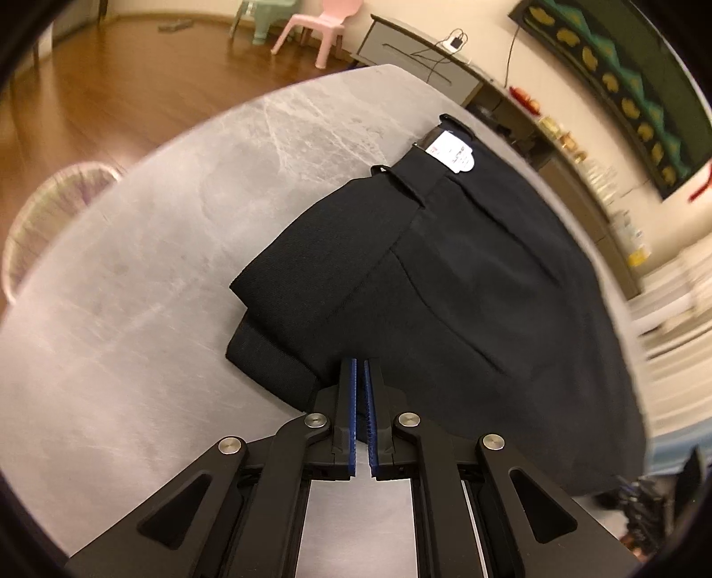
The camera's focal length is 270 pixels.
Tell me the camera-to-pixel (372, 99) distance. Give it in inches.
around 11 inches
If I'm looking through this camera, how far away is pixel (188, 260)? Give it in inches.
around 5 inches
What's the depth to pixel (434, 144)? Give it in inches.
around 9 inches
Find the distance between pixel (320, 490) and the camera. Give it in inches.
around 4 inches
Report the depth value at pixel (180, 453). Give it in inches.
around 4 inches
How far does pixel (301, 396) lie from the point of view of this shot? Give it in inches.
around 5 inches
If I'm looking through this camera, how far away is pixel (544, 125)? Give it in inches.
around 40 inches
